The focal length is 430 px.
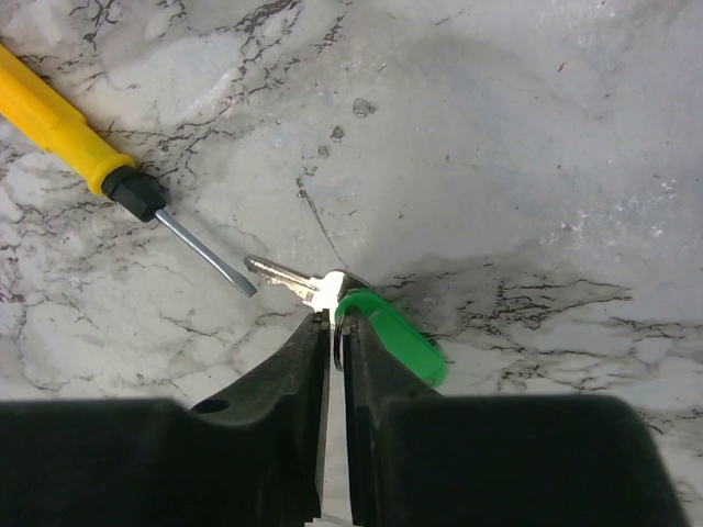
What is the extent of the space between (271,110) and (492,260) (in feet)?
0.29

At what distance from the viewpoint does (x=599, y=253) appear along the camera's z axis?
0.13 m

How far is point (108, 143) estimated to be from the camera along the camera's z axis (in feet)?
0.55

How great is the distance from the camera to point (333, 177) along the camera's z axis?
0.14m

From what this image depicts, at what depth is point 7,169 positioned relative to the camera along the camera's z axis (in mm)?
189

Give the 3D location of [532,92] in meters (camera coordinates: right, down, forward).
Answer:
(0.049, -0.048, 0.118)

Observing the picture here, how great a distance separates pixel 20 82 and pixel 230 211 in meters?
0.09

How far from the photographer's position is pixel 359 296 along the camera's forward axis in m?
0.15

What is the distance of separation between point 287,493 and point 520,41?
0.12 m

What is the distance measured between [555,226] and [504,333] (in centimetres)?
4.1

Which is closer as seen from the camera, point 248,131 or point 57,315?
point 248,131

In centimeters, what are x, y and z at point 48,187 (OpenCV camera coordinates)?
(-13.4, -3.5, 18.6)

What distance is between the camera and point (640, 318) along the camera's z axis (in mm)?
134

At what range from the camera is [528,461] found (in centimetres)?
3.0

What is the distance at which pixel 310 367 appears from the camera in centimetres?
10.0

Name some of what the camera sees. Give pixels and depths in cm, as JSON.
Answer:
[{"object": "silver blade", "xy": [283, 276], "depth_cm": 16.7}]

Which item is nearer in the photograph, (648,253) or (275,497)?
(275,497)

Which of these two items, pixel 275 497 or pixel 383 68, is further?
pixel 383 68
